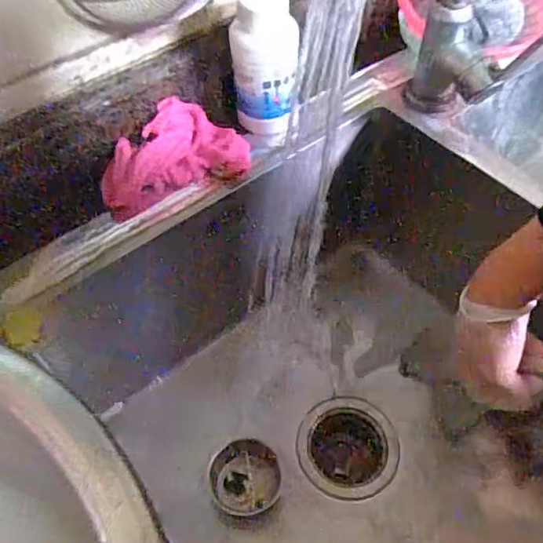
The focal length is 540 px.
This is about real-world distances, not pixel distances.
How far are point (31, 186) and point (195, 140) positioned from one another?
0.147m

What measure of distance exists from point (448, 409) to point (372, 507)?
13.6 cm

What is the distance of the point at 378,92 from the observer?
57.0 cm

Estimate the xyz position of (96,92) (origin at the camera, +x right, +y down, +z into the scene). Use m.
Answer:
(-0.148, -0.151, 0.459)

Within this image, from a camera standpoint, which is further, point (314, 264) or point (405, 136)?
point (314, 264)

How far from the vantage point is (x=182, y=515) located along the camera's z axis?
54.5 cm

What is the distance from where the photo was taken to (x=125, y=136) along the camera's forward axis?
0.479 m

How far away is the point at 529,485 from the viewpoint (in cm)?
55.1

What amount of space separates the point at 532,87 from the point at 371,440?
0.450 metres

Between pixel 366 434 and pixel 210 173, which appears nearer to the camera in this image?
pixel 210 173

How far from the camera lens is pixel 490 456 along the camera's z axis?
22.62 inches

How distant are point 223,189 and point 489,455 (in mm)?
393

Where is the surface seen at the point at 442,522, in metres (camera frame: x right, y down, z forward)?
(0.173, 0.254, 0.551)

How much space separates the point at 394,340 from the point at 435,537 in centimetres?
20.9

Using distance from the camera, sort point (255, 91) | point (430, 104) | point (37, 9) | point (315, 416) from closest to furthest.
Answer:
1. point (37, 9)
2. point (255, 91)
3. point (430, 104)
4. point (315, 416)

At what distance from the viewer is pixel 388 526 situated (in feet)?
1.819

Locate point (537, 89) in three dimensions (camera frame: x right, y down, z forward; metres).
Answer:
(0.322, -0.219, 0.655)

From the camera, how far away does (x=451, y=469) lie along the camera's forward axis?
1.889 ft

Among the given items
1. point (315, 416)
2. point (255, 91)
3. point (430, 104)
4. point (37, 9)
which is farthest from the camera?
point (315, 416)

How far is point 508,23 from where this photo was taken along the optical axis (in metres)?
0.584

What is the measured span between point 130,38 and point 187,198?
142mm

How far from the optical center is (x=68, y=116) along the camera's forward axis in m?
0.456

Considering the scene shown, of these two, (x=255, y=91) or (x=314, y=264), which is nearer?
(x=255, y=91)
